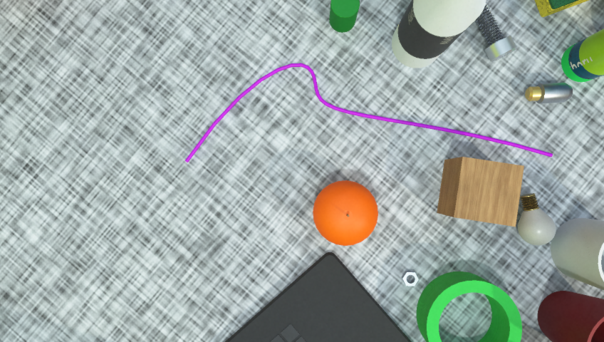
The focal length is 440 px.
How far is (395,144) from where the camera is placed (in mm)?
528

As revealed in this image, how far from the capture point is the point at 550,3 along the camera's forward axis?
0.500 metres

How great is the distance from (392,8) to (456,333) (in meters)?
0.395

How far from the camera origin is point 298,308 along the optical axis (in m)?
0.514

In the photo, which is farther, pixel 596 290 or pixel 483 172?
pixel 596 290

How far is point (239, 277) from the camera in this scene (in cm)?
52.9

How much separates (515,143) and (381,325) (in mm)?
265

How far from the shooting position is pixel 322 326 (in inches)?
20.20

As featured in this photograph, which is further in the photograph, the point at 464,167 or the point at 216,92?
the point at 216,92

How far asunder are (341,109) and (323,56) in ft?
0.225

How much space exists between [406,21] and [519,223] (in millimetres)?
262

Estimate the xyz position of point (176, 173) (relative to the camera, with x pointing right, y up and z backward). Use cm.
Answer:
(-15.2, -0.3, -53.4)

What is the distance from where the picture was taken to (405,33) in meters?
0.459

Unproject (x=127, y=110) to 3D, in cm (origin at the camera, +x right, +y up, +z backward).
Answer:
(-21.4, 7.4, -53.7)

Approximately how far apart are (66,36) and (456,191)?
0.496 m

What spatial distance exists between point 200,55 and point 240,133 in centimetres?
10.8

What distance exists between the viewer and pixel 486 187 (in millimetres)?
460

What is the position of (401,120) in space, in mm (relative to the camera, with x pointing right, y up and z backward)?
(118, 60, -524)

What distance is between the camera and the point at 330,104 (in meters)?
0.528

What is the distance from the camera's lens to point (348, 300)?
0.513m
